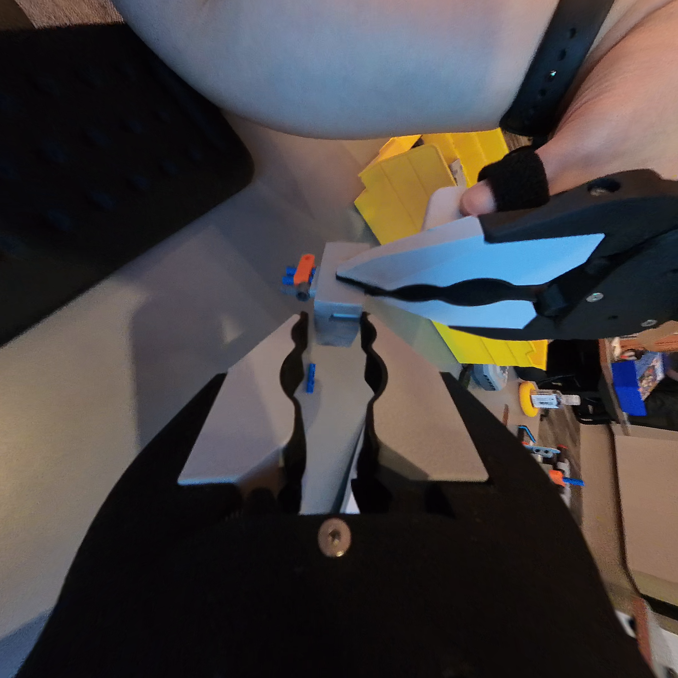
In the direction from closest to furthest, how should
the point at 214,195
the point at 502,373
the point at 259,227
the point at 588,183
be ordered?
the point at 588,183 < the point at 214,195 < the point at 259,227 < the point at 502,373

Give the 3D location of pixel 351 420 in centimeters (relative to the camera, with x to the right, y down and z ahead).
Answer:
(1.2, 7.4, 25.8)

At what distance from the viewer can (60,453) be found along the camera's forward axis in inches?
5.22

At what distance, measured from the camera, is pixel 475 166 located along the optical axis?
0.394 metres

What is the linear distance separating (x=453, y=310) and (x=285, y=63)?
0.513 ft

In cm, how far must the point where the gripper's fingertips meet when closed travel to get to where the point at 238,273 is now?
9.5

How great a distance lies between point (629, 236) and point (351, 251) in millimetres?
109

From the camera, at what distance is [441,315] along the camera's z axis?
0.147m

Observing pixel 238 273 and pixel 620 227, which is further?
pixel 238 273

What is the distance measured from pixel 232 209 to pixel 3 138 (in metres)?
0.110

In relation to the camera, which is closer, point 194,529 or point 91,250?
point 194,529

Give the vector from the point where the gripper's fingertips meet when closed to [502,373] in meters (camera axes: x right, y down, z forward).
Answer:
(0.246, 0.065, 0.272)

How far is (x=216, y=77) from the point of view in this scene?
0.523 ft

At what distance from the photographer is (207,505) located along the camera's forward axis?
0.059 m

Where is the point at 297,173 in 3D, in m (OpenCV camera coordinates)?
(-0.037, -0.150, 0.258)

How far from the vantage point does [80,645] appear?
0.128 feet

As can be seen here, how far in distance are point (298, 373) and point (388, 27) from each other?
17.0 cm

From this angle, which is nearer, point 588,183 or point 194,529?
point 194,529

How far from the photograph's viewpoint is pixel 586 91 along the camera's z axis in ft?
0.396

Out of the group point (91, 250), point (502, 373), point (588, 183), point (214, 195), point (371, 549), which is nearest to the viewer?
point (371, 549)

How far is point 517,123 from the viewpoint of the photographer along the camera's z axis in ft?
0.531

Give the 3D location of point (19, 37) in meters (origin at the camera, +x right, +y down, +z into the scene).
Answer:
(-0.144, -0.135, 0.128)

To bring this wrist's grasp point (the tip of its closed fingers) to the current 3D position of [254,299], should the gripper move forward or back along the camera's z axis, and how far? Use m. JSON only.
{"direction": "forward", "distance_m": 0.058}

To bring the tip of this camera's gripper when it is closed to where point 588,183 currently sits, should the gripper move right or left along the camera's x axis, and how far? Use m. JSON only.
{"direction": "right", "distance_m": 0.086}

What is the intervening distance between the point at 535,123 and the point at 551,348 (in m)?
2.931

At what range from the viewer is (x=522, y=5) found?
13.0 centimetres
